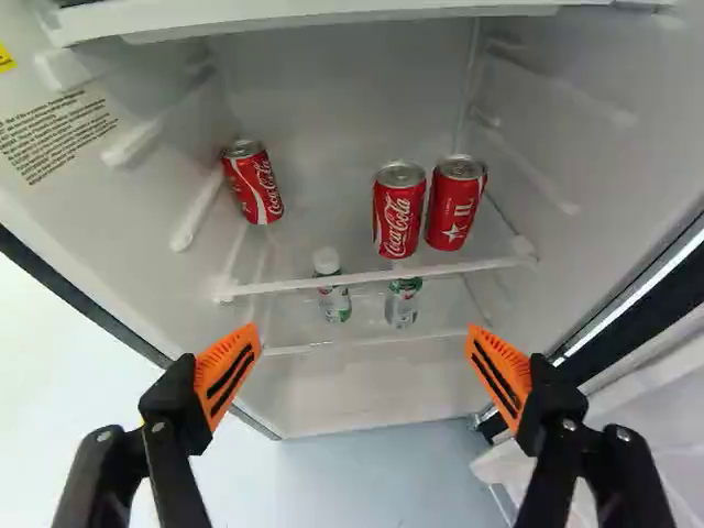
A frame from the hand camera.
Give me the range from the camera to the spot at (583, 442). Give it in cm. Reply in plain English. Estimated at 9.9 centimetres.
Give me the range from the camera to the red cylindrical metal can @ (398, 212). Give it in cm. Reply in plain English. Estimated at 28.1 centimetres.
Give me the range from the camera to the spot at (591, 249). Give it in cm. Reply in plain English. Estimated at 25.3 centimetres.
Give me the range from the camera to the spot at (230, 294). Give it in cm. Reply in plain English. Estimated at 31.2 centimetres.
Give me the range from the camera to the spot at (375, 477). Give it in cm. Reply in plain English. Estimated at 50.2 centimetres.
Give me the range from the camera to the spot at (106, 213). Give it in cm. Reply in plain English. Estimated at 18.0 centimetres.
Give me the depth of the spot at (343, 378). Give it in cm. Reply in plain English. Around 60.5 centimetres.
